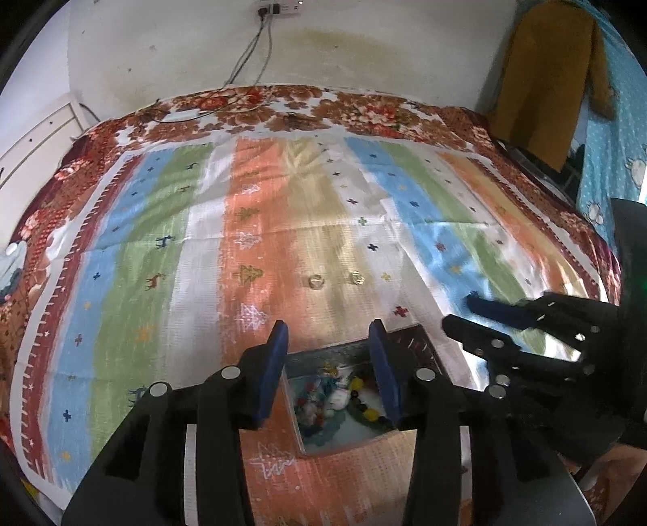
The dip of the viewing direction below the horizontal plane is 49 deg.
